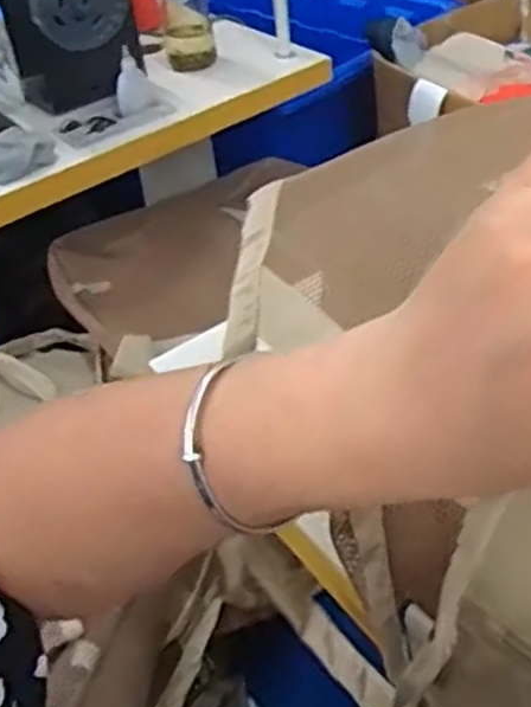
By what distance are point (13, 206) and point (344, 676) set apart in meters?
0.66

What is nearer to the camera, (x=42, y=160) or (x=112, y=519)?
(x=112, y=519)

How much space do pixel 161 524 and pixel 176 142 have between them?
793 millimetres

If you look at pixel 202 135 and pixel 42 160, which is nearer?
pixel 42 160

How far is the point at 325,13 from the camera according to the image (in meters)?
1.89

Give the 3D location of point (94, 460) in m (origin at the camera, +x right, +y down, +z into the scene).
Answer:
(-0.064, 0.038, 0.334)

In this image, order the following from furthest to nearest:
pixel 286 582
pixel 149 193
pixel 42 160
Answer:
1. pixel 149 193
2. pixel 42 160
3. pixel 286 582

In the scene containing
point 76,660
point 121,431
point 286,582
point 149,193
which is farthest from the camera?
point 149,193

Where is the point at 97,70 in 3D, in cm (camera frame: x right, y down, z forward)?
(-21.7, -36.7, 103.2)

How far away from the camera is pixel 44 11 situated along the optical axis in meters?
0.93

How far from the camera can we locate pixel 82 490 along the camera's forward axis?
334 millimetres

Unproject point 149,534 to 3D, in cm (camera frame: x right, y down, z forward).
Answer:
(-4.3, 6.6, 33.7)

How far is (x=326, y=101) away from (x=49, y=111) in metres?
0.58

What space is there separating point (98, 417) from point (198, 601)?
1.387 ft

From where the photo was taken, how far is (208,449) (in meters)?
0.28

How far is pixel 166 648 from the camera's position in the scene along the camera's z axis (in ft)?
2.29

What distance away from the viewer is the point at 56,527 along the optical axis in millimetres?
334

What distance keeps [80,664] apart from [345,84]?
3.664ft

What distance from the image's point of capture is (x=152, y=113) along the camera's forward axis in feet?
3.48

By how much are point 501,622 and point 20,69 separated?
91.4 cm

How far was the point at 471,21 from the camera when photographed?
4.964ft

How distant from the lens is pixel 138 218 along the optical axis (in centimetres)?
116.9
